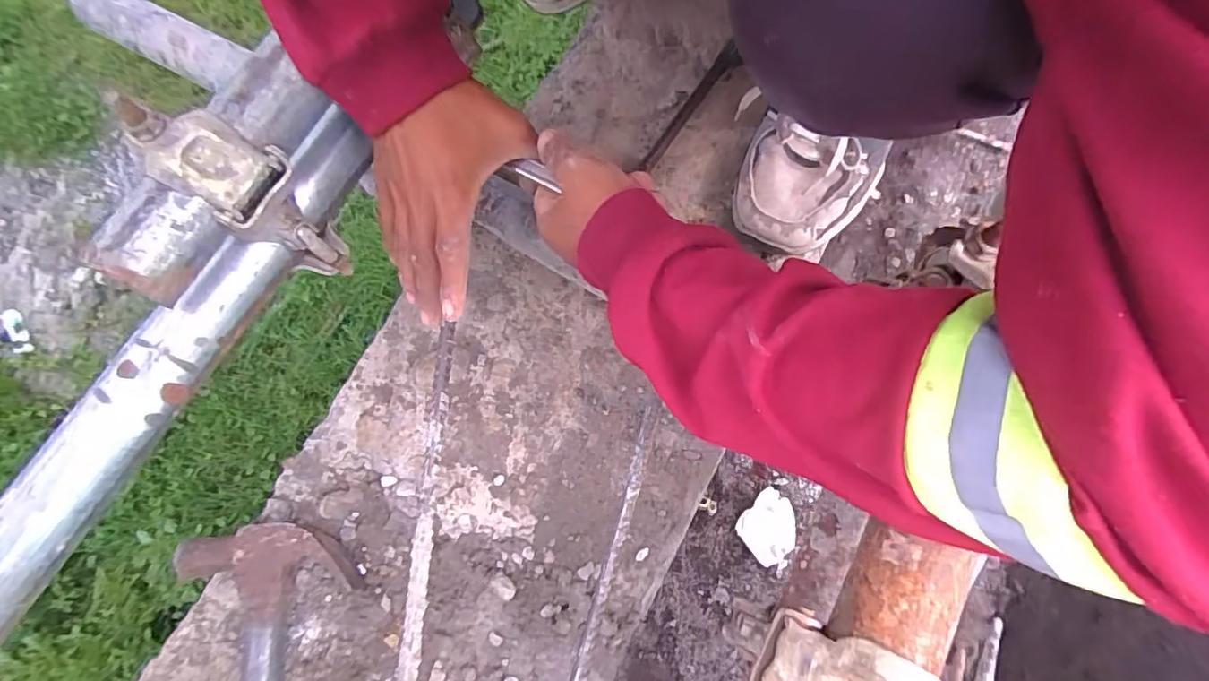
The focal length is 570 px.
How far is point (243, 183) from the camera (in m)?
0.333
